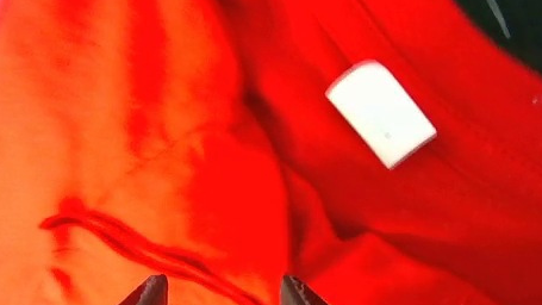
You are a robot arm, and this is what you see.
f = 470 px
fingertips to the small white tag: 0.07m
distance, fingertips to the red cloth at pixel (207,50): 0.07m
